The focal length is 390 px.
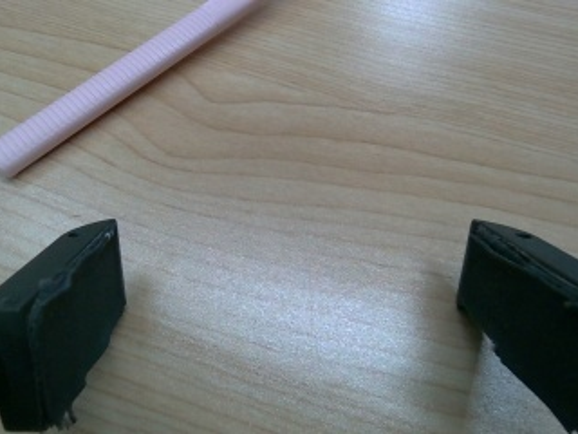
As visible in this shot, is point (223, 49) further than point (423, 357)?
Yes

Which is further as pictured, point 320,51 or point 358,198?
point 320,51

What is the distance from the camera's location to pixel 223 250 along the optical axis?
10.7 cm

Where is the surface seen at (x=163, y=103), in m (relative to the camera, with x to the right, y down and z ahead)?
(-0.043, -0.038, 0.130)

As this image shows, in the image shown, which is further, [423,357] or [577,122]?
[577,122]

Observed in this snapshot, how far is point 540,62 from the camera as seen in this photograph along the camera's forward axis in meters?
0.150

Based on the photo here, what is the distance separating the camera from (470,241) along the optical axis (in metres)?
0.086

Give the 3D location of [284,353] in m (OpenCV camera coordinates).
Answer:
(-0.001, 0.033, 0.095)

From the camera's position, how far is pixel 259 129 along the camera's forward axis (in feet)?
0.418

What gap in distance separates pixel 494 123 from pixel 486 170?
0.020 metres

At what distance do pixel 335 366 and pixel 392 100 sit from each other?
0.089 meters

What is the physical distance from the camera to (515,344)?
75 mm

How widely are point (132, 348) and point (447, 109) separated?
12.2 cm

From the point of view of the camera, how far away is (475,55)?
0.150m

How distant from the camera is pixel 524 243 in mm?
78

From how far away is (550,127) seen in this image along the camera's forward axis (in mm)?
135

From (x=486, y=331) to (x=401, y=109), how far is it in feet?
0.260

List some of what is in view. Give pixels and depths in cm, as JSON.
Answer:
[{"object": "slim pink ribbed plastic toothbrush", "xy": [118, 76], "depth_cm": 12.5}]
